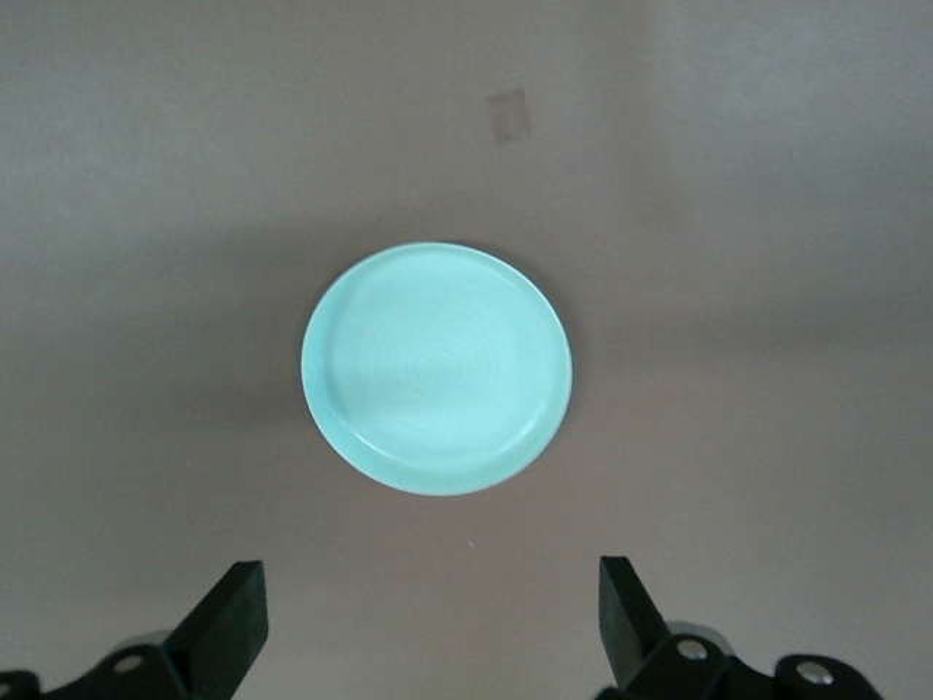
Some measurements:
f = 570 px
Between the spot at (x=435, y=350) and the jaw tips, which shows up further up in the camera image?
the spot at (x=435, y=350)
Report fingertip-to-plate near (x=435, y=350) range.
242mm
